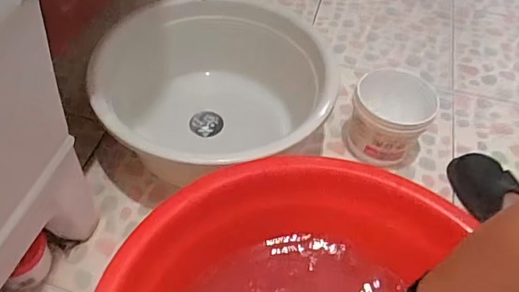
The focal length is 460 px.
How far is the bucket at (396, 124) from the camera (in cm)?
78.6
